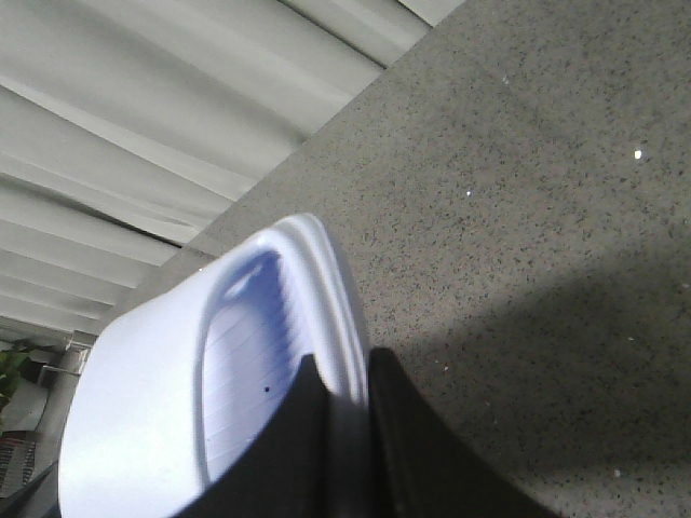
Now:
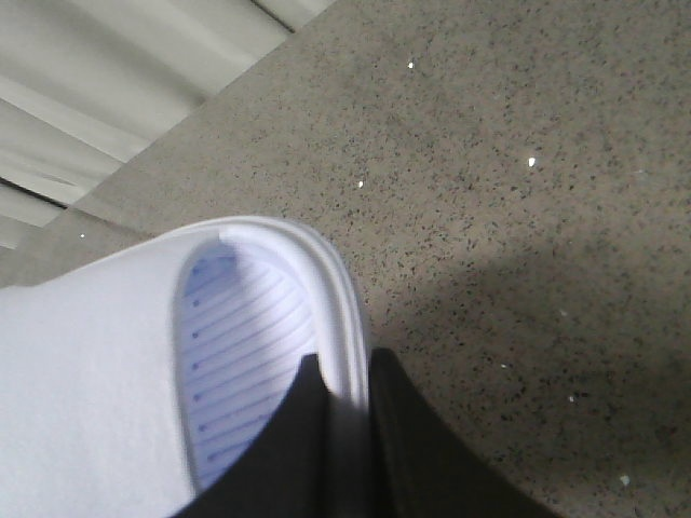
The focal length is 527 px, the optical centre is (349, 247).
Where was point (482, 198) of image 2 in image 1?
[592, 192]
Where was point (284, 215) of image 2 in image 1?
[395, 229]
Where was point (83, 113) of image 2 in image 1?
[202, 160]
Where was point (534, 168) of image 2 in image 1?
[642, 160]
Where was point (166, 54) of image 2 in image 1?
[272, 101]
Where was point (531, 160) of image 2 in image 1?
[638, 152]
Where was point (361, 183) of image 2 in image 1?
[468, 193]
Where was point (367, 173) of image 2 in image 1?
[474, 182]
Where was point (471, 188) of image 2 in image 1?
[580, 184]
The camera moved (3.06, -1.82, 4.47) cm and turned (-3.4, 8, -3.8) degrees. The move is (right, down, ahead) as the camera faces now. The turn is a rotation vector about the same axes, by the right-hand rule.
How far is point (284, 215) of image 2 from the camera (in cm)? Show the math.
Match in image 1: (395, 229)
Lens distortion: small
With the camera's turn undone = (395, 229) rotated by (3.4, -8, 3.8) degrees = (323, 198)
Disparity in x = 323 - 284 = 39 px
Pixels from centre = 323 - 349 = -26 px
Depth = (focal length * move right - pixels from centre * move ahead) / disparity = (527 * 3.06 - (-26) * 4.47) / 39 = (1612.62 - (-116.22)) / 39 = 1728.84 / 39 = 44.3 cm
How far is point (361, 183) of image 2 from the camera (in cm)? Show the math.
Match in image 1: (468, 193)
Lens distortion: small
With the camera's turn undone = (468, 193) rotated by (3.4, -8, 3.8) degrees = (397, 168)
Disparity in x = 397 - 361 = 36 px
Pixels from centre = 397 - 349 = 48 px
Depth = (focal length * move right - pixels from centre * move ahead) / disparity = (527 * 3.06 - 48 * 4.47) / 36 = (1612.62 - 214.56) / 36 = 1398.06 / 36 = 38.8 cm
